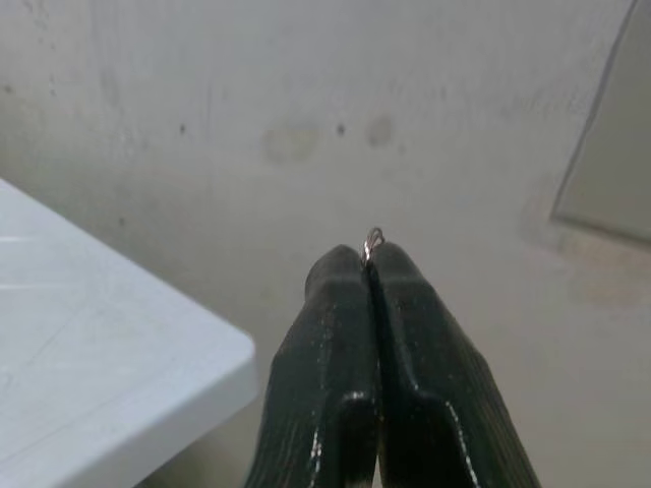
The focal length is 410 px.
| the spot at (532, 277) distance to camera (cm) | 29.9 |
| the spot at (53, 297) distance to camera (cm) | 35.0 |
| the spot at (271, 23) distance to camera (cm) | 38.9 |
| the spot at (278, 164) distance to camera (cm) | 42.8 |
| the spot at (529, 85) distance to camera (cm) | 27.0 |
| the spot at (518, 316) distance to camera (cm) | 31.3 |
